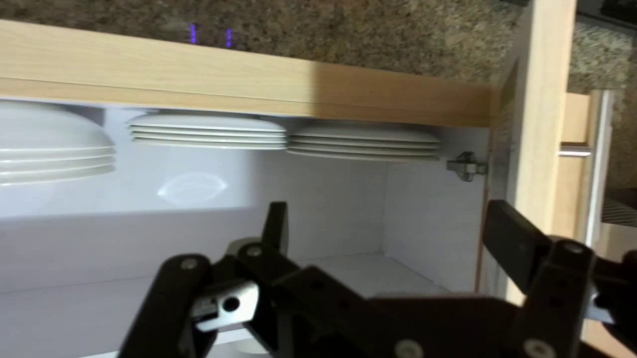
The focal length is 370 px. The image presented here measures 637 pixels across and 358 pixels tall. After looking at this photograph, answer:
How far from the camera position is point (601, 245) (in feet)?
2.255

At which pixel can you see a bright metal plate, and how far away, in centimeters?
[248,300], 11.5 centimeters

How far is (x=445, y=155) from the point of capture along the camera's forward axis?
63.1 centimetres

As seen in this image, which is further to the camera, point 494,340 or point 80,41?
point 80,41

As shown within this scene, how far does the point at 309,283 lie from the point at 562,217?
0.688 meters

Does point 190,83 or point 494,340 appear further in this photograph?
point 190,83

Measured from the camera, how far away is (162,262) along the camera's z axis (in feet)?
2.039

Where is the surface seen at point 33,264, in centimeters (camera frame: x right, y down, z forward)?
(-42.9, 12.7, 54.6)

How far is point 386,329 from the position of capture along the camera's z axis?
0.244 feet

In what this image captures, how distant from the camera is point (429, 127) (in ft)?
2.039

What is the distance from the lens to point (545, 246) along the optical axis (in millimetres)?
124

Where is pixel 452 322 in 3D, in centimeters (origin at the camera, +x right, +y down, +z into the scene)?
(3.1, 3.4, 8.8)

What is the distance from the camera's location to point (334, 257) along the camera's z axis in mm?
769

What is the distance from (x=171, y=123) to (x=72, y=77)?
10.2 centimetres

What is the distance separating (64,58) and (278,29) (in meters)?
0.392

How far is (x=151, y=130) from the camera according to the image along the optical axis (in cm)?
42.8

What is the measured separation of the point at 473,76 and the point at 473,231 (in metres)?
0.456

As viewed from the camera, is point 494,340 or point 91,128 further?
point 91,128
